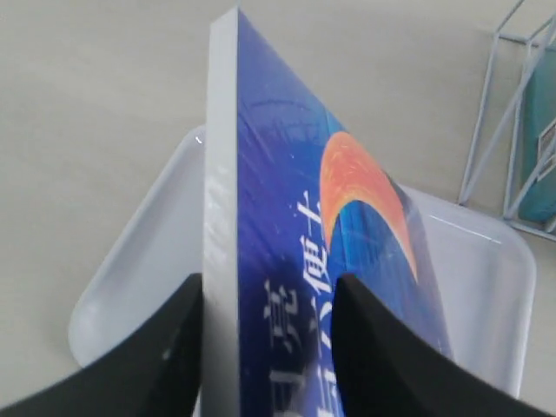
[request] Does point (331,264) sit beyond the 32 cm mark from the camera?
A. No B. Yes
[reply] A. No
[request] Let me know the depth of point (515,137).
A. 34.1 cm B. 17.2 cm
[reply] A. 34.1 cm
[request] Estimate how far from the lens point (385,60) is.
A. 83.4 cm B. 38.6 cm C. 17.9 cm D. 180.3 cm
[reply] B. 38.6 cm
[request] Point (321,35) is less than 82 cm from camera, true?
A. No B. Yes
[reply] B. Yes
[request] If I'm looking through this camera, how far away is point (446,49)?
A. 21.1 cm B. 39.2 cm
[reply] B. 39.2 cm
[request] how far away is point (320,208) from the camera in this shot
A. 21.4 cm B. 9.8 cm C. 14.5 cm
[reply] C. 14.5 cm
